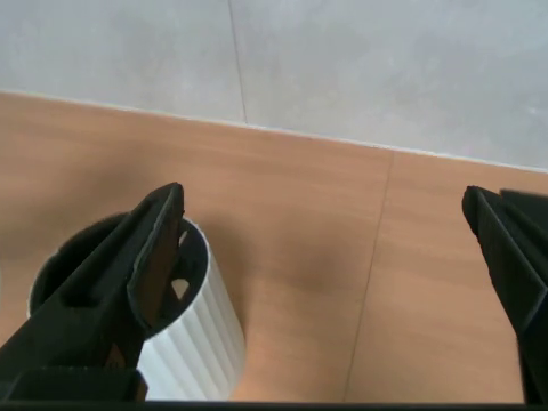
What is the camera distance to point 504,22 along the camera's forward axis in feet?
1.78

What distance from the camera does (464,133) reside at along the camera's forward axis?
68.8cm

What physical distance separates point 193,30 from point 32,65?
0.48 meters

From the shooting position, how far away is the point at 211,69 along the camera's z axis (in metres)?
0.78

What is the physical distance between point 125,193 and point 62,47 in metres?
0.41

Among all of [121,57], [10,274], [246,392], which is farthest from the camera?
[121,57]

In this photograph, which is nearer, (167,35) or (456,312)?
(456,312)

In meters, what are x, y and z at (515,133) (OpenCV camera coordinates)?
(0.445, -0.134, 0.655)

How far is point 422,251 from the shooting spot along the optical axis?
57.7cm

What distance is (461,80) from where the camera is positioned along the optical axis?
622mm

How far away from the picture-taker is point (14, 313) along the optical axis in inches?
21.69

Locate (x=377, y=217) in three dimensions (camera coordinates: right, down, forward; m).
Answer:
(0.181, 0.021, 0.641)

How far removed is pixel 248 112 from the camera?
82.5cm

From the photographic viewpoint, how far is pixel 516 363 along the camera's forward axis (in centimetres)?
43.8

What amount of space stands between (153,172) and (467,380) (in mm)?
653

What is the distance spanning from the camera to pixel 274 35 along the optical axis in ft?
2.24

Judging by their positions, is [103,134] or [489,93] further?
[103,134]

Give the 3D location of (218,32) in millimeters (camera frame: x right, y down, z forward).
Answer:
(-105, -330, 716)

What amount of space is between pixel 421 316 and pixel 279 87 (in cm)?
50.6

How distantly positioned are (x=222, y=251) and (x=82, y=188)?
13.60 inches

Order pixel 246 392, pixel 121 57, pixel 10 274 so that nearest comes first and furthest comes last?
pixel 246 392 → pixel 10 274 → pixel 121 57

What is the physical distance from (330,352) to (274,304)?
103mm

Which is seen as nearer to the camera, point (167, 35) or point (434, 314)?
point (434, 314)
